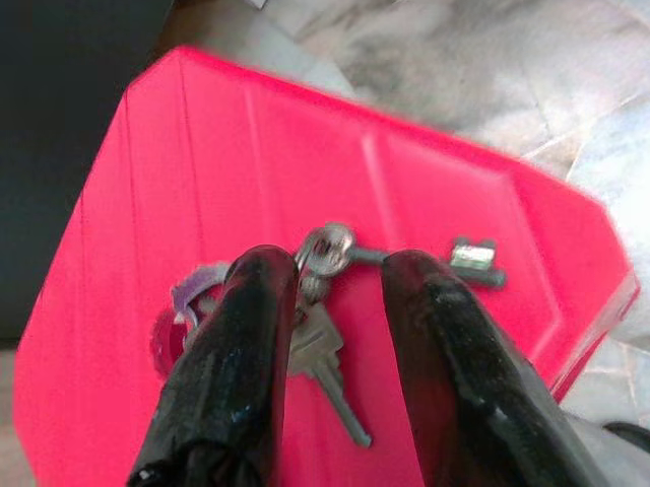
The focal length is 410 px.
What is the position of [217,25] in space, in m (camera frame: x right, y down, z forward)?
(-0.238, -0.464, 0.911)

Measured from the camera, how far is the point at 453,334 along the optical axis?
0.063m

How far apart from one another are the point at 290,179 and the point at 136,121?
131mm

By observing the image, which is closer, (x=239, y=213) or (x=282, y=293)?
(x=282, y=293)

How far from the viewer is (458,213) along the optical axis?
11.8 centimetres

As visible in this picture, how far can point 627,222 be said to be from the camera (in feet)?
1.576

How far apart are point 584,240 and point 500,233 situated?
0.064 ft

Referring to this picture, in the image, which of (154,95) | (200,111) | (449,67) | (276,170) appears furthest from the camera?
(449,67)

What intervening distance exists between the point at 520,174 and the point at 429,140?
30 millimetres

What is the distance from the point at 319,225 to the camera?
5.21 inches

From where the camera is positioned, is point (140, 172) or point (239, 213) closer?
point (239, 213)

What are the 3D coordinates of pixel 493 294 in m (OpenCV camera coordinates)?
(0.043, 0.015, 0.106)

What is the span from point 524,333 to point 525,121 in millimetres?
528

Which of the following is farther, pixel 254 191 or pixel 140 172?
pixel 140 172

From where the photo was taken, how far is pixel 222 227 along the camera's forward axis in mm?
162

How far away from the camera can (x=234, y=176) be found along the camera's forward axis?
164mm

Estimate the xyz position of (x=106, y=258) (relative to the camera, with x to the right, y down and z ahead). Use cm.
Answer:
(-11.7, 1.2, 21.9)

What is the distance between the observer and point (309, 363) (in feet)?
0.381

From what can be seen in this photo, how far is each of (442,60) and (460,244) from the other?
0.587 m

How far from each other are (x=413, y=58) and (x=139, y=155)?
21.32 inches

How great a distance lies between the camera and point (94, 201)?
0.781ft

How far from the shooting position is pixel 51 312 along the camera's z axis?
0.250 meters

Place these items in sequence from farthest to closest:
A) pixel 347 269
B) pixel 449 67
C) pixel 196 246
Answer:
pixel 449 67
pixel 196 246
pixel 347 269
